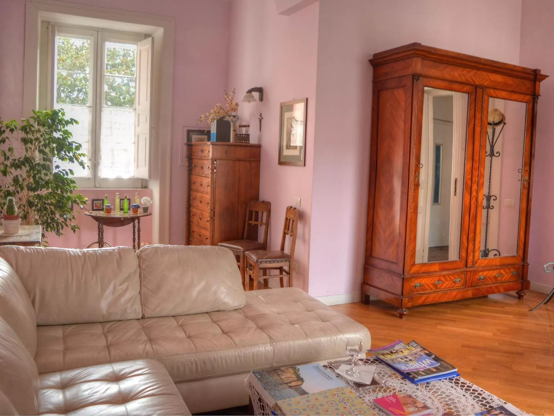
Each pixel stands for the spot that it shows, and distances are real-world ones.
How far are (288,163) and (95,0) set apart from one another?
3.30m

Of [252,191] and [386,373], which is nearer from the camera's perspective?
[386,373]

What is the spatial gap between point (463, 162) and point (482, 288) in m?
1.36

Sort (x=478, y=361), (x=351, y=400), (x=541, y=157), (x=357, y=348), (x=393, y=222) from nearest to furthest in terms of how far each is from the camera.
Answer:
(x=351, y=400) → (x=357, y=348) → (x=478, y=361) → (x=393, y=222) → (x=541, y=157)

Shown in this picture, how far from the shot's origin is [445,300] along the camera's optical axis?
4.82 metres

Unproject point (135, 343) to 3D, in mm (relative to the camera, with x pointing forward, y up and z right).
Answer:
(2492, -686, -715)

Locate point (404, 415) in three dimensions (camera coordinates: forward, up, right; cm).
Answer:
(191, -80, 49)

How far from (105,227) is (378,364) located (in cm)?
513

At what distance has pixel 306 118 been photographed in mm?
4891

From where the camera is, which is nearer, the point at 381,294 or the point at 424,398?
the point at 424,398

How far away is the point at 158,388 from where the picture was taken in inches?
79.4

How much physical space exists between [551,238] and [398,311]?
2.46m

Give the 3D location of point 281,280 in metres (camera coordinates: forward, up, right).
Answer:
(5.11, -0.75, 0.05)

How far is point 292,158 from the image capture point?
517 cm

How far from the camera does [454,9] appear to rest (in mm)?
5496

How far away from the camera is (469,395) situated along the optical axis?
7.00ft

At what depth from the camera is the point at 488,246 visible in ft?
17.0

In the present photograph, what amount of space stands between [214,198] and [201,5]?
285 cm

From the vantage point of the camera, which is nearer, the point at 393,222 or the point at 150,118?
the point at 393,222

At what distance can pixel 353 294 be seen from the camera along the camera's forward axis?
5.13 m

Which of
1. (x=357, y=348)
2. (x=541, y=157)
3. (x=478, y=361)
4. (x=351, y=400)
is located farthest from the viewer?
(x=541, y=157)

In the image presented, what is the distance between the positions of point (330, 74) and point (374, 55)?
0.50 meters

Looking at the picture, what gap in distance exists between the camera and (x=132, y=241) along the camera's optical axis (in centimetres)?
649
